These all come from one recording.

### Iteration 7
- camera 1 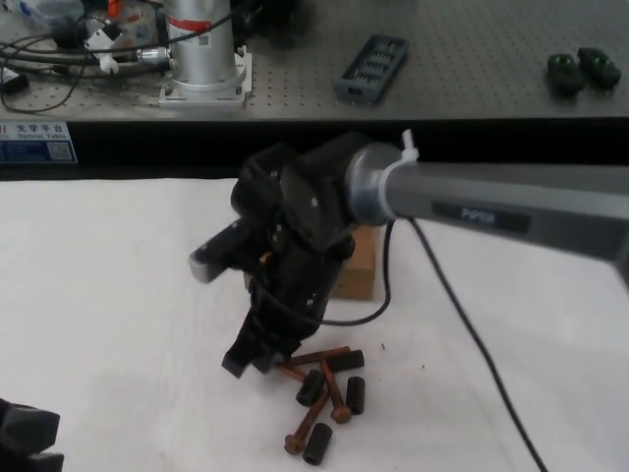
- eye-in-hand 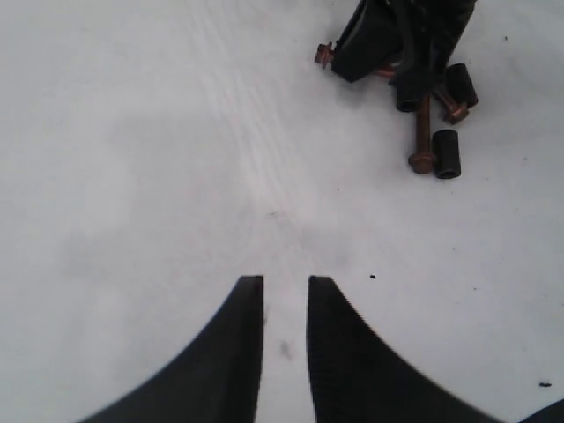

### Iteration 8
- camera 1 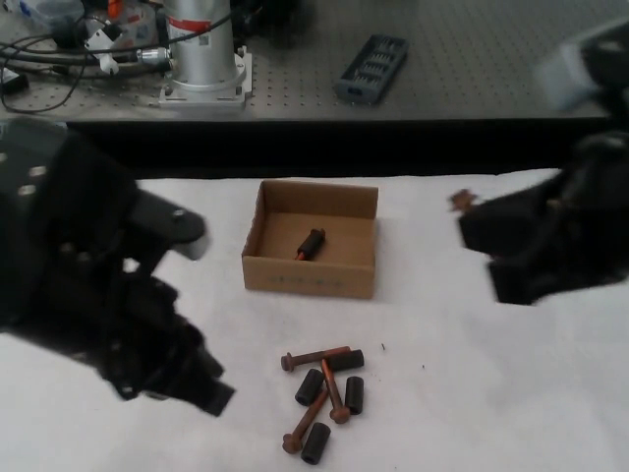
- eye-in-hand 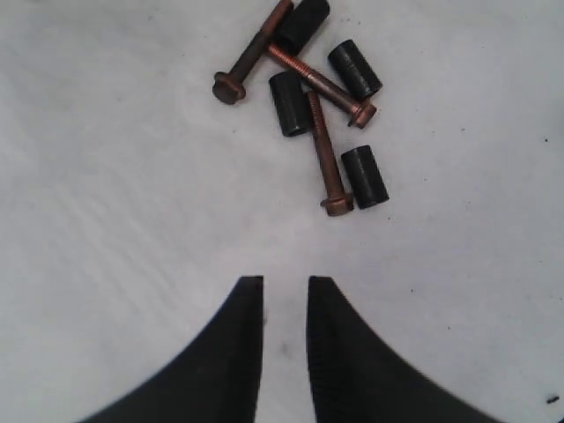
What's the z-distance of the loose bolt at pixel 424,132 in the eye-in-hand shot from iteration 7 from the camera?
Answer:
34.0 centimetres
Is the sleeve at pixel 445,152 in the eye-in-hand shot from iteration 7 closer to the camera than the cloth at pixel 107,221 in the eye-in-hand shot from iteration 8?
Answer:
no
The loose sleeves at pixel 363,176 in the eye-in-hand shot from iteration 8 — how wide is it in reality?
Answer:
1.8 centimetres
